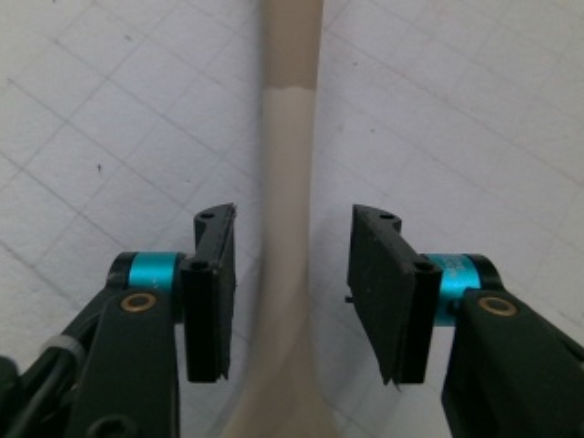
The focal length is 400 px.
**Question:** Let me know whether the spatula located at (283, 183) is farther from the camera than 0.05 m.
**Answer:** yes

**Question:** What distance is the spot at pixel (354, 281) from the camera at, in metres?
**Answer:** 0.106 m

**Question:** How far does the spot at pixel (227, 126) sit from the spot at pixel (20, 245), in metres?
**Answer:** 0.071 m

